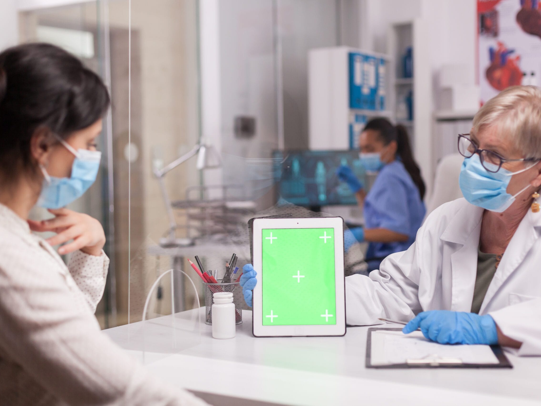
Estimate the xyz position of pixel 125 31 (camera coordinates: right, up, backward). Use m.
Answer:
(-0.75, 0.89, -2.87)

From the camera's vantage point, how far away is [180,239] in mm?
2268

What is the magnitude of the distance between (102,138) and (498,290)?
2.21m

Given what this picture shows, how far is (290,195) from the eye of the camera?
131 inches

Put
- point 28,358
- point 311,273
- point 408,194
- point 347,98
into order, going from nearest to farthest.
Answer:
point 28,358, point 311,273, point 408,194, point 347,98

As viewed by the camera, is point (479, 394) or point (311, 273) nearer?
point (479, 394)

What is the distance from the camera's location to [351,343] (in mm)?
1124

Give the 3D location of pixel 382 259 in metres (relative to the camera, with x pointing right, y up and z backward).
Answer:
(0.34, -0.17, -1.66)

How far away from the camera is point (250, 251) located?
49.0 inches

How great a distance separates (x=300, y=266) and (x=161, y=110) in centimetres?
235

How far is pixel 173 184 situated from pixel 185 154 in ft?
0.76

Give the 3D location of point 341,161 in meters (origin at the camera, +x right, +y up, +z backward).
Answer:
(0.44, 0.26, -3.42)

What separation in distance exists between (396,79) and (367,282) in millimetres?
3542

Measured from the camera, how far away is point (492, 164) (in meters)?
1.22

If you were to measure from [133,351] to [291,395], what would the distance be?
1.30 ft

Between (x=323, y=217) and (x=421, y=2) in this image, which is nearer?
(x=323, y=217)

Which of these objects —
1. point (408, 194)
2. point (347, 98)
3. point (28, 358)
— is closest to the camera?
point (28, 358)

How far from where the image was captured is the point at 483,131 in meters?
1.24

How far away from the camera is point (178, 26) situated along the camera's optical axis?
345cm

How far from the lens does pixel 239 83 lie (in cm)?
388

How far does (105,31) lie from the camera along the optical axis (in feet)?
9.26

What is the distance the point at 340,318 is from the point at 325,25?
3.78 m

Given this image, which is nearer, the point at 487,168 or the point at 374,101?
the point at 487,168
